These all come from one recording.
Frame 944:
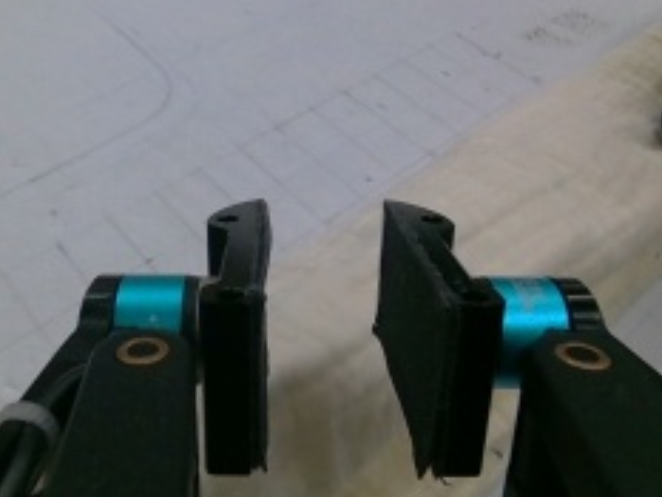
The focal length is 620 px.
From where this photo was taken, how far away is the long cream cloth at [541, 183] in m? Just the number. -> 0.24
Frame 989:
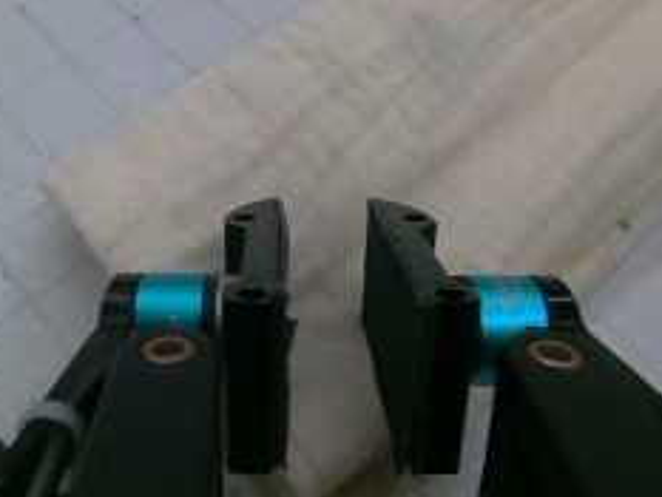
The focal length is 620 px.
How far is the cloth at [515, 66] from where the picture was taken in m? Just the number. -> 0.14
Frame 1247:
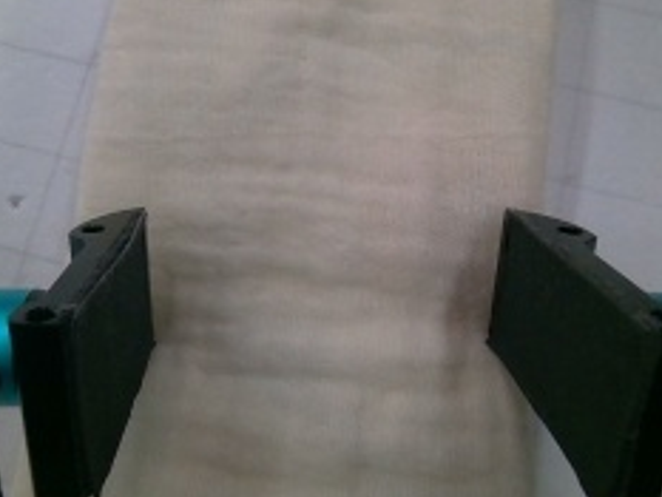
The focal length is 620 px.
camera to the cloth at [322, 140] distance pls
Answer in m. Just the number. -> 0.10
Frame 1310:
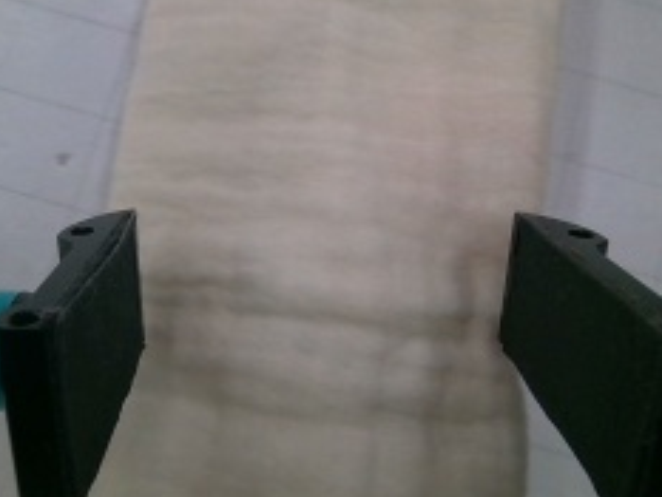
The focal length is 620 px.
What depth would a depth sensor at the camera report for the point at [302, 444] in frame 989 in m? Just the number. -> 0.09
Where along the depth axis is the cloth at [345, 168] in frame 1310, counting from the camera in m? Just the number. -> 0.10
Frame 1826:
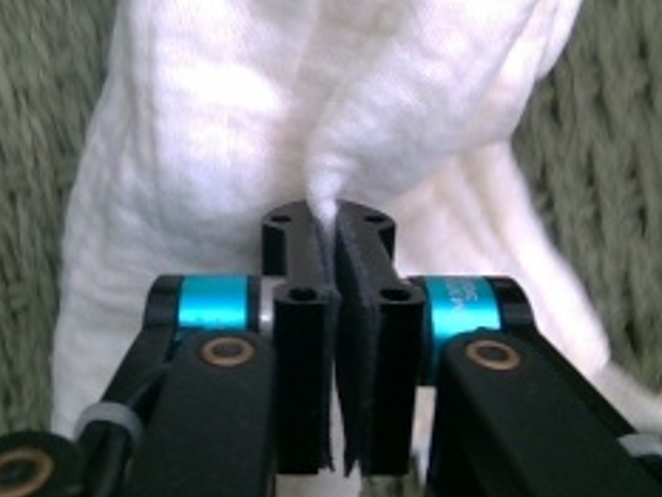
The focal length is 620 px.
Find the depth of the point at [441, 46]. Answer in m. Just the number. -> 0.10
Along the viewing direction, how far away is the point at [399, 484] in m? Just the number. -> 0.14
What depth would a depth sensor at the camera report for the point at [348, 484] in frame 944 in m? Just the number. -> 0.17
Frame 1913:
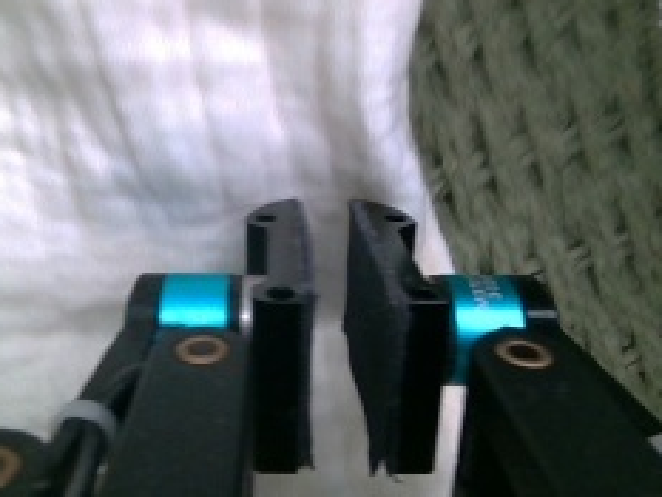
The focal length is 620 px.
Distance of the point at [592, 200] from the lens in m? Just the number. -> 0.14
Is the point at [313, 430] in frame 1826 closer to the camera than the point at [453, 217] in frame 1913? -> Yes.
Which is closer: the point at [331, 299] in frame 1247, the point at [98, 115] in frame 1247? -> point at [331, 299] in frame 1247
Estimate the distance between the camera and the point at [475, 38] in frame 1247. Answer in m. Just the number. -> 0.12
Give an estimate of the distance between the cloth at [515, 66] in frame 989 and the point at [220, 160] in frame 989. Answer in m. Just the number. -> 0.07
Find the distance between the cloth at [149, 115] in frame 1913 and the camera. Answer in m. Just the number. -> 0.11
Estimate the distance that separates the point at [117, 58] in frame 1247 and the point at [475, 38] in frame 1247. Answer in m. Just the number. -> 0.07
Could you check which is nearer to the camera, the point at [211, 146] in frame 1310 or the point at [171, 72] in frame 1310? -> point at [211, 146] in frame 1310
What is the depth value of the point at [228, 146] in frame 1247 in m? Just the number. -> 0.10
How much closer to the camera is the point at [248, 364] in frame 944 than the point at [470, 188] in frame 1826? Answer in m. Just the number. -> 0.04
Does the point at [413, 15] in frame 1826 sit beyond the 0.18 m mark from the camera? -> No.
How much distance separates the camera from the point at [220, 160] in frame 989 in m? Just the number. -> 0.11
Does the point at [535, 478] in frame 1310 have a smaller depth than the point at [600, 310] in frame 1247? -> No.
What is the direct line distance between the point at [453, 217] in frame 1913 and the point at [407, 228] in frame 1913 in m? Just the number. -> 0.04
